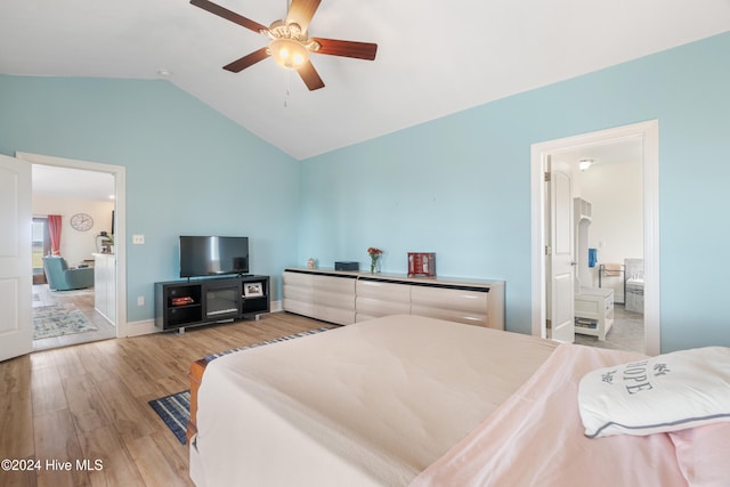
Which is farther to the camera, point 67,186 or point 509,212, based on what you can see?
point 67,186

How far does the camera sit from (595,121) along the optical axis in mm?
2758

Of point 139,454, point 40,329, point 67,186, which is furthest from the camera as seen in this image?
point 67,186

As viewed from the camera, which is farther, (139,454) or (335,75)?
(335,75)

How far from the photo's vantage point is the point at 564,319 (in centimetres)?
346

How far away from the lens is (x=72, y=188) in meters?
7.64

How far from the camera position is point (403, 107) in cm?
377

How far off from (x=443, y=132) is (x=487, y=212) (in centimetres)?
109

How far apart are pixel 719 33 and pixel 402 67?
2.31 m

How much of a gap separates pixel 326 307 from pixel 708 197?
3.90m

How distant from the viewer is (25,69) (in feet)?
10.6

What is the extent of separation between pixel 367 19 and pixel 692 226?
298cm

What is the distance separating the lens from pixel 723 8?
83.3 inches

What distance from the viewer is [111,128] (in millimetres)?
3838

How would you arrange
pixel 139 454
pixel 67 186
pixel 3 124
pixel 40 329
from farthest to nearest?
pixel 67 186
pixel 40 329
pixel 3 124
pixel 139 454

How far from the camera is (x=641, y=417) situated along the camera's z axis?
77cm

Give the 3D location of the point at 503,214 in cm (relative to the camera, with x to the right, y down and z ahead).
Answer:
(141, -29, 331)

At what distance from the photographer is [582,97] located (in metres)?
2.82

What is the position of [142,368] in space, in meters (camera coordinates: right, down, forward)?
(-2.01, 1.13, 2.93)

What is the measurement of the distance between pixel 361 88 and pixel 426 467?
3657mm

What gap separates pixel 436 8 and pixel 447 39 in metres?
0.28

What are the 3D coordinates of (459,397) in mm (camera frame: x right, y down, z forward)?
(312, 511, 1077)

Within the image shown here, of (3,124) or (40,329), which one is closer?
(3,124)
